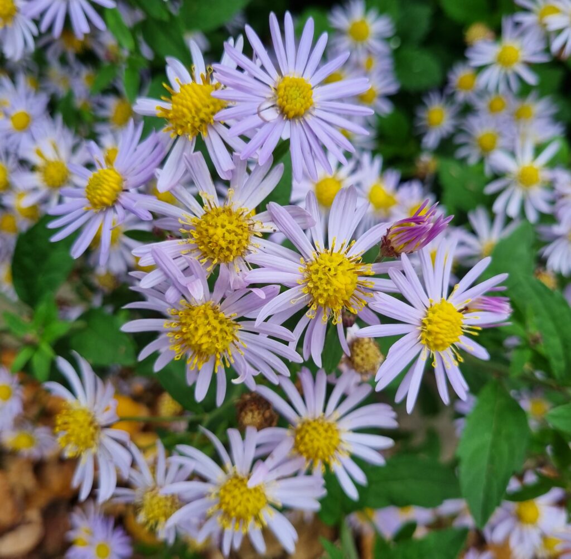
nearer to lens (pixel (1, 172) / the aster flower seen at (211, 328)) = The aster flower seen at (211, 328).
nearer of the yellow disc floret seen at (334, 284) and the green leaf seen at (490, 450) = The yellow disc floret.
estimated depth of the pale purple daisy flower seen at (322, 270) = 12.1 centimetres.
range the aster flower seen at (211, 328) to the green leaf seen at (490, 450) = 5.8 centimetres.
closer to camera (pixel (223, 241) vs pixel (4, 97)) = Pixel (223, 241).
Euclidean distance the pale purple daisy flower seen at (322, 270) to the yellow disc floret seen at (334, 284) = 0.4 centimetres.
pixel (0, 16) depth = 17.1 centimetres.
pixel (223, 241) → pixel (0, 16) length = 8.7 centimetres.
